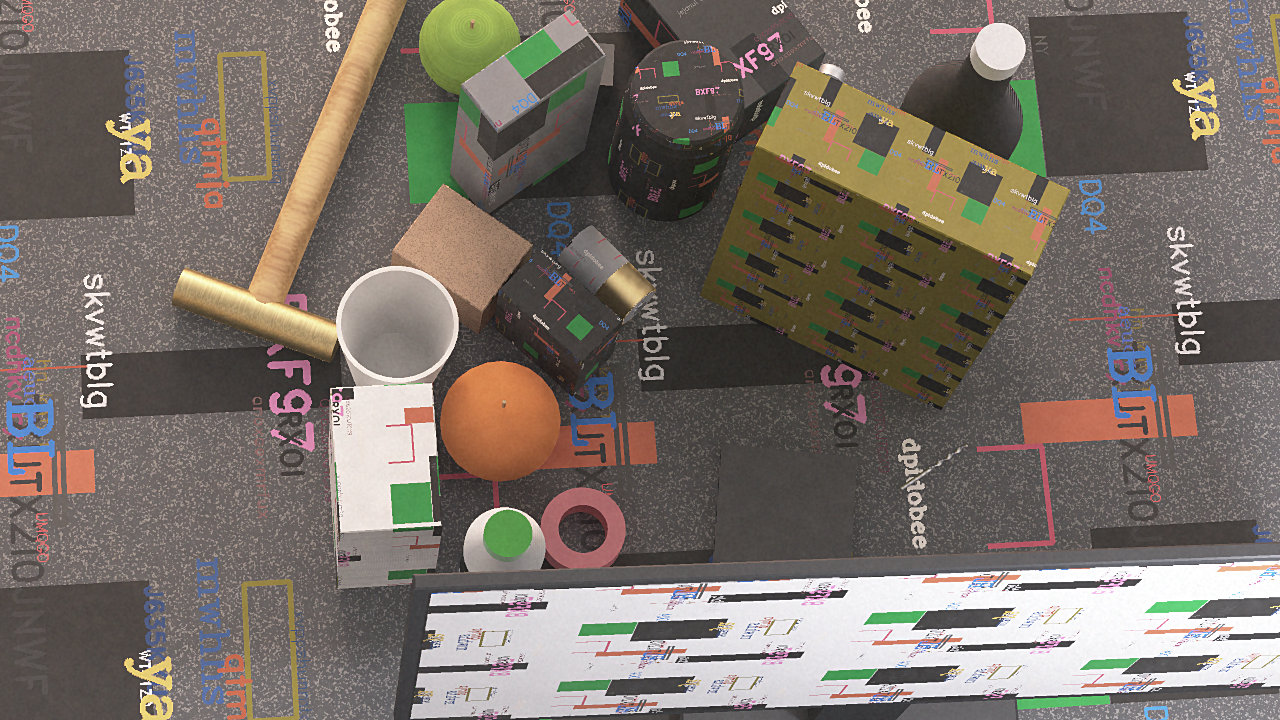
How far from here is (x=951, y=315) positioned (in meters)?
2.02

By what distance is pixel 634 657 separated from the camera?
180.0 centimetres

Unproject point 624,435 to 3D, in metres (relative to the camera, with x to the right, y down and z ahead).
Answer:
(-0.010, 0.050, 2.155)

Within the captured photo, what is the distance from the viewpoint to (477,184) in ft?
7.04

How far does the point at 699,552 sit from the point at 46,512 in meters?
0.42

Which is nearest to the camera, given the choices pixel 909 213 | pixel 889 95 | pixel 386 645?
pixel 909 213

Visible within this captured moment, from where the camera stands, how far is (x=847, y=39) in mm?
2252

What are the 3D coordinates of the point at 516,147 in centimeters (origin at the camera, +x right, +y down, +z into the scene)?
(-7.9, -13.5, 208.7)

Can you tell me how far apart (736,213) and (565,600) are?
0.44 m

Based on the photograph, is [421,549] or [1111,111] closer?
[421,549]

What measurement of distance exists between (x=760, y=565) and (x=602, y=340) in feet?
1.59

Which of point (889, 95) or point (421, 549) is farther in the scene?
point (889, 95)

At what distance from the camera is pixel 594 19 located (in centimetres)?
223.8

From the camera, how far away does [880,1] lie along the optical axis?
2263mm

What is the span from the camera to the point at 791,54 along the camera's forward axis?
217.2 cm

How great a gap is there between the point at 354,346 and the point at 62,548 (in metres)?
0.23

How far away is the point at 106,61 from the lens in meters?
2.19

